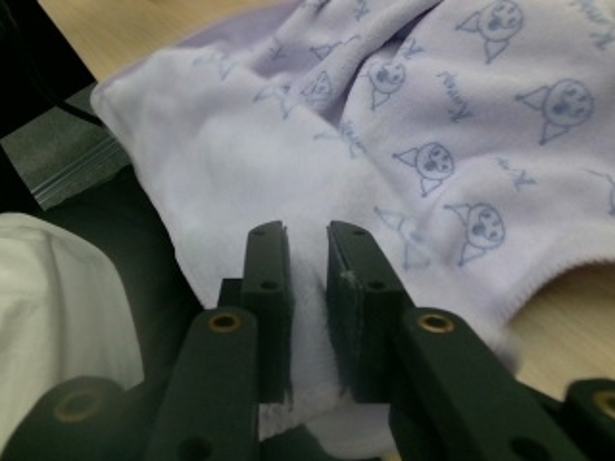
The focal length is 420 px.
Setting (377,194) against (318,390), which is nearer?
(318,390)

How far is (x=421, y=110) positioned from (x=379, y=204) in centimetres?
6.1

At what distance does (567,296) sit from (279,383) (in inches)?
5.33

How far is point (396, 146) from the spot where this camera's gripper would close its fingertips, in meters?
0.091

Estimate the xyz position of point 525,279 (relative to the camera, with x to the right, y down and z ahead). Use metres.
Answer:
(0.068, 0.015, 0.137)

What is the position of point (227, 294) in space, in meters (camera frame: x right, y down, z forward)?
(-0.016, 0.013, 0.084)

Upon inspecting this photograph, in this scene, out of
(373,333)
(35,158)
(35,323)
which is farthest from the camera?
(35,158)

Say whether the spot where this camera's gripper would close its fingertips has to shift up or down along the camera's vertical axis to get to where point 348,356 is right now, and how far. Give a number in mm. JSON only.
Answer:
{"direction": "down", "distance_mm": 19}

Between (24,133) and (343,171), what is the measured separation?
6.420 ft

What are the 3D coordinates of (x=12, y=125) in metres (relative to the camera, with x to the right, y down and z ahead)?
(-1.097, -0.391, 1.453)

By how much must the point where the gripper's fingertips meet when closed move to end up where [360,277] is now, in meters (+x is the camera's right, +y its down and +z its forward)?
(0.011, 0.003, -0.031)

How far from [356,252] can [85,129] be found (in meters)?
1.760

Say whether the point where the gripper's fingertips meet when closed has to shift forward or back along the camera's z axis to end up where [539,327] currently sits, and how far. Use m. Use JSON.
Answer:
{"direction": "forward", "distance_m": 0.049}

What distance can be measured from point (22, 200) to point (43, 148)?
4.217 feet

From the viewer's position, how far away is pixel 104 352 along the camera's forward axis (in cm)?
24.5

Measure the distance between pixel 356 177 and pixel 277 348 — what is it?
3.51 inches

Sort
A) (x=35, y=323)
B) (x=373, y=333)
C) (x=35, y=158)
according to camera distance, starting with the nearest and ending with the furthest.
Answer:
1. (x=373, y=333)
2. (x=35, y=323)
3. (x=35, y=158)

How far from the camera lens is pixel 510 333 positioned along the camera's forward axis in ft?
0.531

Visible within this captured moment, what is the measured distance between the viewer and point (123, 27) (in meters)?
0.388

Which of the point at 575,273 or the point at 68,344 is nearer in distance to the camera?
the point at 575,273

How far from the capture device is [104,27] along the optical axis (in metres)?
0.399

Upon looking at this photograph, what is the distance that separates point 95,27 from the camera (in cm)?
40.5

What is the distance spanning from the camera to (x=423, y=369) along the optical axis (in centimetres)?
6.2

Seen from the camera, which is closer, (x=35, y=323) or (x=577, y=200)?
(x=577, y=200)

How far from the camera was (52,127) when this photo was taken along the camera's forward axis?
5.321 feet

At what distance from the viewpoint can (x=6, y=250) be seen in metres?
0.270

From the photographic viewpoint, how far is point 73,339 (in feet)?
0.807
